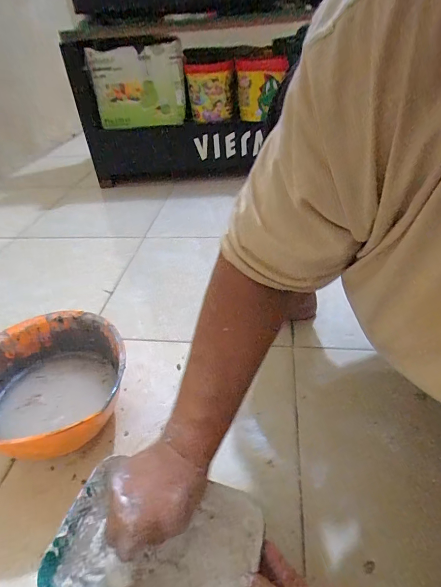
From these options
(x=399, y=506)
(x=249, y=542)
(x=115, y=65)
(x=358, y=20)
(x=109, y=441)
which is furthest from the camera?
(x=115, y=65)

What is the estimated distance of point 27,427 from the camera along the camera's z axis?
0.494 metres

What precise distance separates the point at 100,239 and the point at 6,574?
2.609 ft

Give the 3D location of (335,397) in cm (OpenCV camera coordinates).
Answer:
(18.2, 16.5, 55.5)

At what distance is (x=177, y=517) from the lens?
0.317 meters

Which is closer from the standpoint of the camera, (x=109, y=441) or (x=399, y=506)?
(x=399, y=506)

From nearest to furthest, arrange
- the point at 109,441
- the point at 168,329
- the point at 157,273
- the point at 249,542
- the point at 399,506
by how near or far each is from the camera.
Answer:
the point at 249,542 < the point at 399,506 < the point at 109,441 < the point at 168,329 < the point at 157,273

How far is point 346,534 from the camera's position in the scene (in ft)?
1.340

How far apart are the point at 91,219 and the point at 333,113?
115.0cm

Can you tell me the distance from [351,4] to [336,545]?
1.614 feet

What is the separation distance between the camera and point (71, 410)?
51.6cm

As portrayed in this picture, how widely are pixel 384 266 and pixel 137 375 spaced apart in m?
0.468

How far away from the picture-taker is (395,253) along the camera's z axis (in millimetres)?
235

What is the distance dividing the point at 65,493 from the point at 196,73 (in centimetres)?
127.7

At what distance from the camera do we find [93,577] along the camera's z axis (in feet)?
1.224

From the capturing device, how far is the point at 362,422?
517 mm

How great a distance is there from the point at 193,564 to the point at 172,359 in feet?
1.024

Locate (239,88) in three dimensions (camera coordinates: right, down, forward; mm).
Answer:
(66, -698, 1193)

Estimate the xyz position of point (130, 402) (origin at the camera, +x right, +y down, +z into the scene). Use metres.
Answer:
(-0.146, 0.176, 0.565)

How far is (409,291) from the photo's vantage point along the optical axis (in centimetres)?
24.4

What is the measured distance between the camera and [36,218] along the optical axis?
1236 mm

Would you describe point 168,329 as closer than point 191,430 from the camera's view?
No
